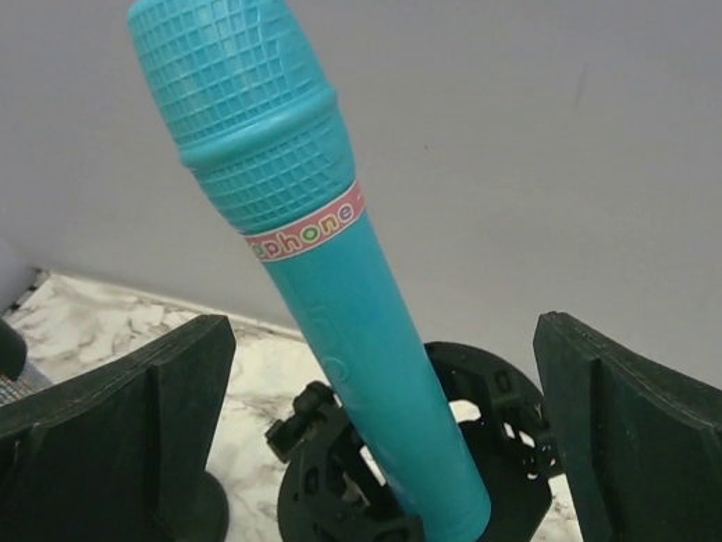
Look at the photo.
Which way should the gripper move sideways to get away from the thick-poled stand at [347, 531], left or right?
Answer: Right.
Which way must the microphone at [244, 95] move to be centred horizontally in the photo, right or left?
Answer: Right.
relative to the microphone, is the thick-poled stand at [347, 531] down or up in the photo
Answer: Down.
